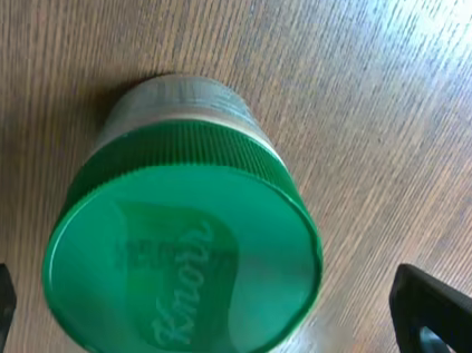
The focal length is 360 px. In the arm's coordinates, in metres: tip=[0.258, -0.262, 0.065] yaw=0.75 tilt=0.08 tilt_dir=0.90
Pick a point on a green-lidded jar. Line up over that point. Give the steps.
Green-lidded jar: at (183, 257)
Where the gripper would land: (205, 284)
Offset right in the picture ≈ -0.005 m
Offset up in the picture ≈ 0.015 m
Picture right, in the arm's axes = (cos(yaw), sin(yaw)) = (cos(0.75), sin(0.75)) = (0.732, 0.682)
Picture up, in the arm's axes = (-sin(yaw), cos(yaw)) = (-0.682, 0.732)
Move = offset right * picture right + offset up * picture up = -0.005 * (0.732, 0.682) + 0.015 * (-0.682, 0.732) = (-0.014, 0.008) m
Goal = tip + move = (0.258, -0.262) + (-0.014, 0.008) = (0.244, -0.254) m
Length of the move = sqrt((-0.014)^2 + 0.008^2) = 0.016 m
Lined up before the move (within 0.02 m)? 0.016 < 0.02, so yes
